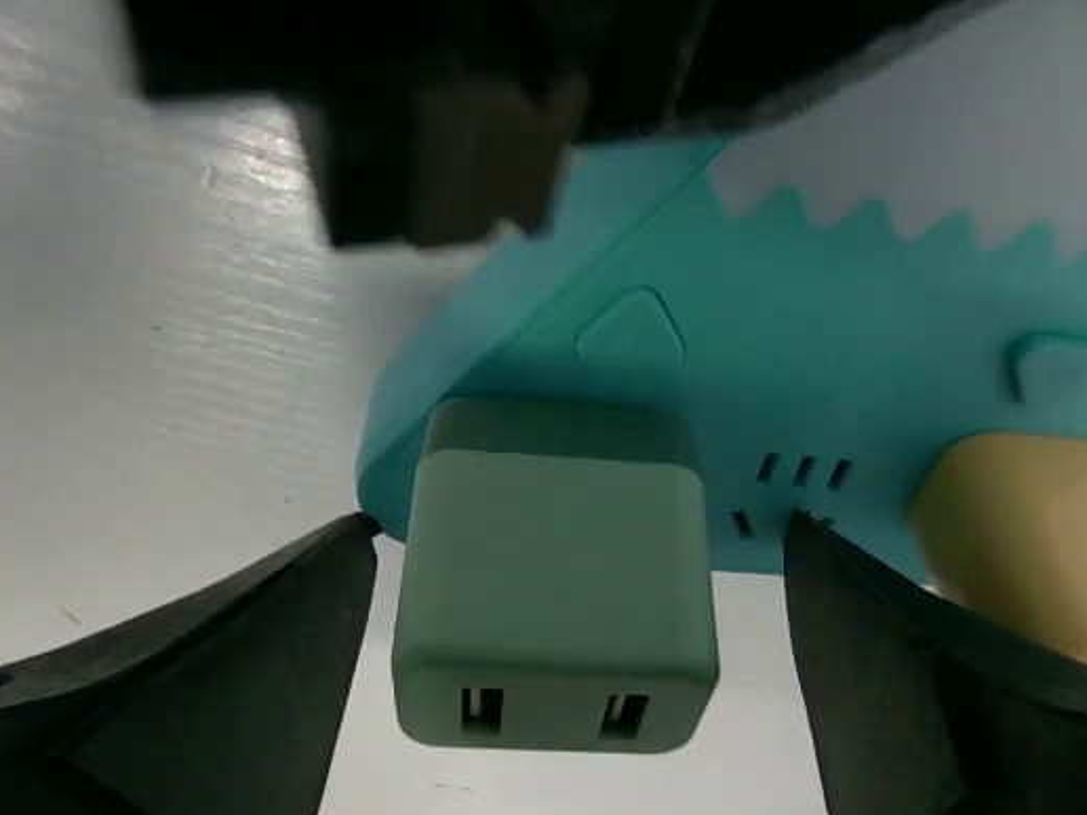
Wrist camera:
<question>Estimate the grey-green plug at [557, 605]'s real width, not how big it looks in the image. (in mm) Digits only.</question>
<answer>41</answer>
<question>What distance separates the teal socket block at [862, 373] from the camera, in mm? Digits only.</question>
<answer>123</answer>
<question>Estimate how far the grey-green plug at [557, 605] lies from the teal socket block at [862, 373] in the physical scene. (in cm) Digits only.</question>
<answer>5.7</answer>
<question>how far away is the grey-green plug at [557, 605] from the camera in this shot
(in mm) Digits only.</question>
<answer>105</answer>
